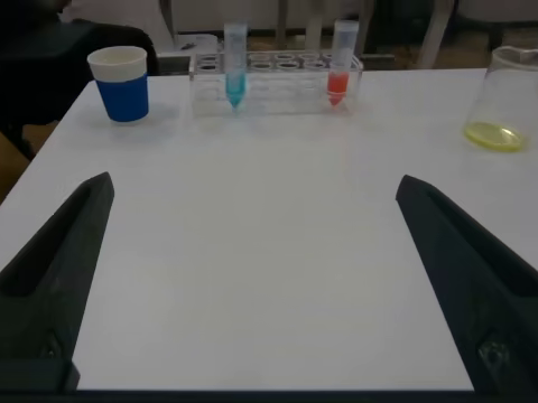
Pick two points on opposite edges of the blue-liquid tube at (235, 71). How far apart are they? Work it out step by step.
Actual size ≈ 11.4 cm
Opposite edges: (235, 22), (235, 109)
Size in pixels = 109 - 22 = 87 px
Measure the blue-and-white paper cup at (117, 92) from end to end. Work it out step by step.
Actual size ≈ 10.2 cm
Opposite edges: (116, 47), (119, 121)
Size in pixels = √((119 - 116)² + (121 - 47)²) = 74 px
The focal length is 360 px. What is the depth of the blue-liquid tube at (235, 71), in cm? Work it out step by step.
Depth = focal length · actual size / size in pixels = 360 · 11.4 / 87 = 47.2 cm
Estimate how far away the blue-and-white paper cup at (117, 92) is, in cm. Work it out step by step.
Depth = focal length · actual size / size in pixels = 360 · 10.2 / 74 = 49.6 cm
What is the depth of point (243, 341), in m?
0.266
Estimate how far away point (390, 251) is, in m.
0.329
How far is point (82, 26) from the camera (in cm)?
112.1
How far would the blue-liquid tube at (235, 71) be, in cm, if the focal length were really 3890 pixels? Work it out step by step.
Depth = focal length · actual size / size in pixels = 3890 · 11.4 / 87 = 509.7 cm
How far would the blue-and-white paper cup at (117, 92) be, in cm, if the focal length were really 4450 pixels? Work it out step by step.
Depth = focal length · actual size / size in pixels = 4450 · 10.2 / 74 = 613.4 cm
